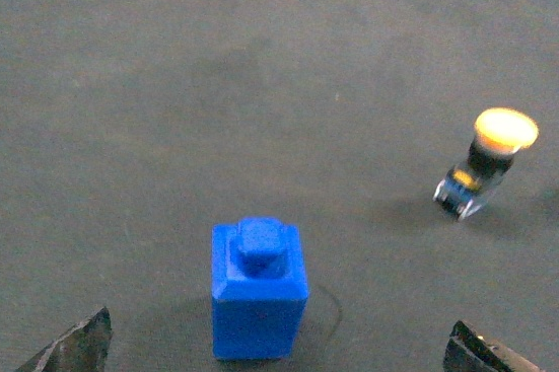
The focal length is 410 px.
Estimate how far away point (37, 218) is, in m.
0.306
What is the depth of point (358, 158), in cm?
37.6
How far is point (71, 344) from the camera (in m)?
0.087
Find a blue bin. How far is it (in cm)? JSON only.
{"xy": [260, 289], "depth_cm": 19.0}
